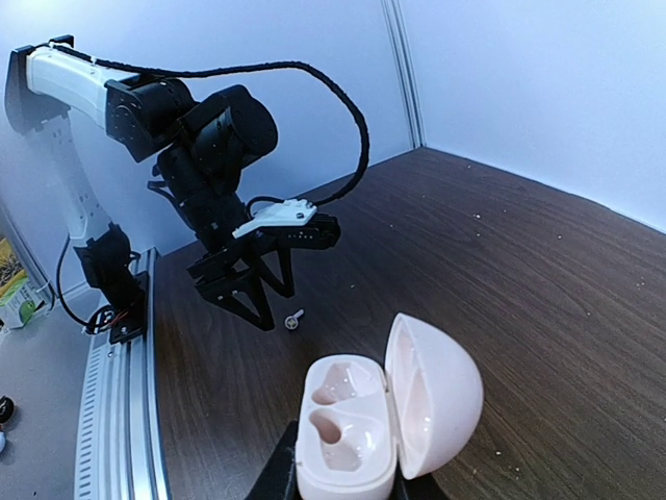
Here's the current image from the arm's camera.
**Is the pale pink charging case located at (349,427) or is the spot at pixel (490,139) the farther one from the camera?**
spot at pixel (490,139)

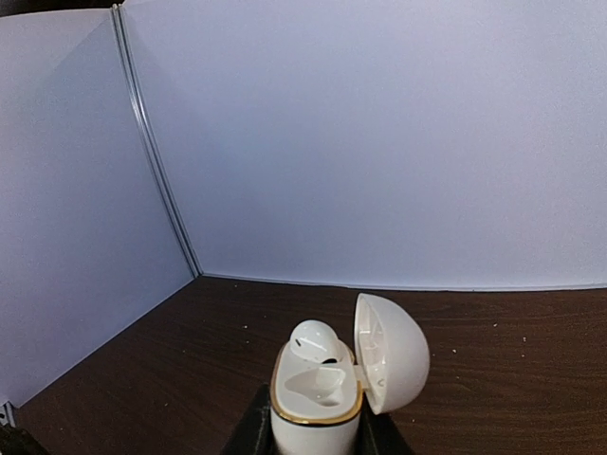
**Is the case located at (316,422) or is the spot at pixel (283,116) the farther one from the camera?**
spot at pixel (283,116)

